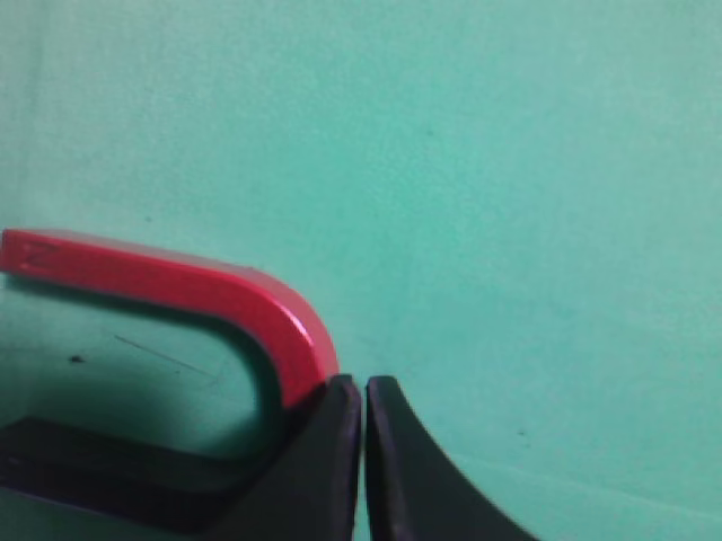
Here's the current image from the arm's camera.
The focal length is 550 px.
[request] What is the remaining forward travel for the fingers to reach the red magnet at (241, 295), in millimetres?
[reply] 12mm
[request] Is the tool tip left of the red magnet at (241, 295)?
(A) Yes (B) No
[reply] (B) No
